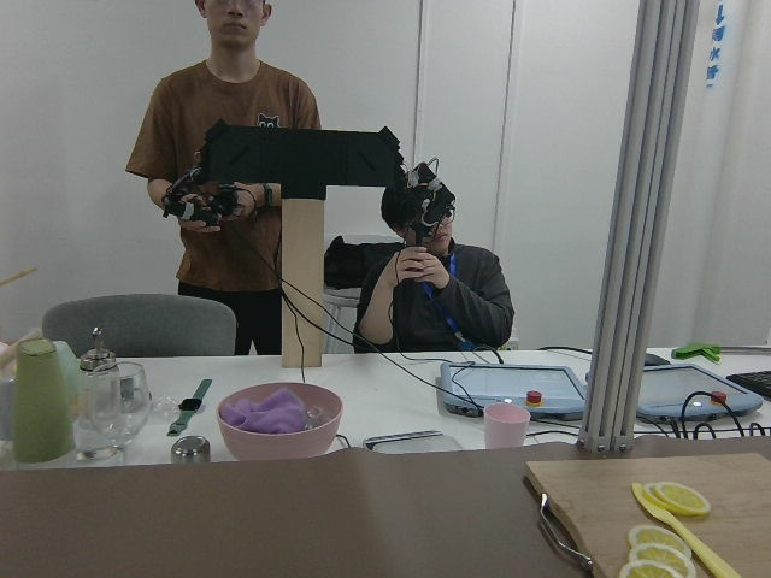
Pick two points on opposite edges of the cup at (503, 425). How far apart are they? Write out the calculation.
True size: about 6.9 cm
Opposite edges: (484, 425), (528, 425)
Size in pixels = 528 - 484 = 44 px
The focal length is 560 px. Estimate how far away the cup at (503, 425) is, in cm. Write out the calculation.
Distance = focal length * true size / size in pixels = 560 * 6.9 / 44 = 87.8 cm
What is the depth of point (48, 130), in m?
2.239
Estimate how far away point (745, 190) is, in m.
2.340
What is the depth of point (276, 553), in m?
0.545
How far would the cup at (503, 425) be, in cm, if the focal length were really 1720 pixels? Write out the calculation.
Distance = focal length * true size / size in pixels = 1720 * 6.9 / 44 = 269.7 cm
